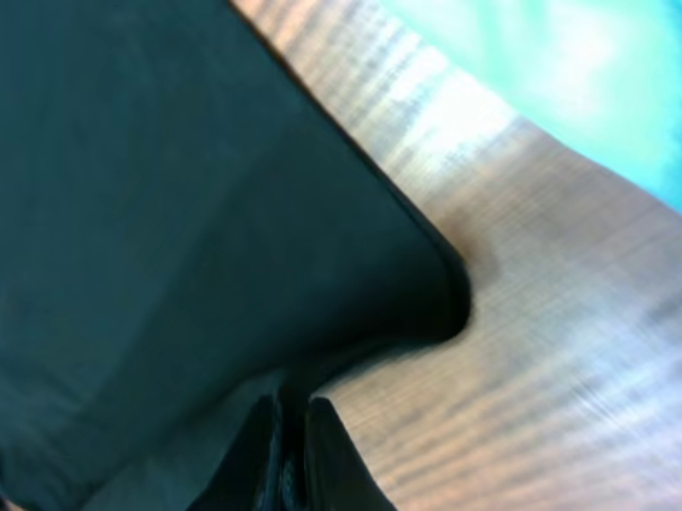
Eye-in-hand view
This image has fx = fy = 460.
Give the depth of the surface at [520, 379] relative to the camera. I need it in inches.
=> about 7 inches
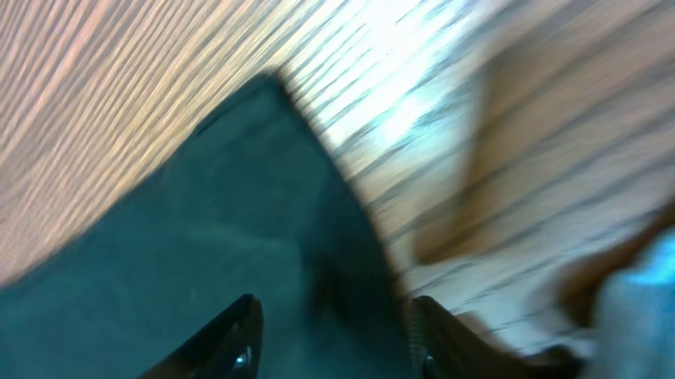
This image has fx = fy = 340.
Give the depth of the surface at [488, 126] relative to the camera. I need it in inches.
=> about 4 inches
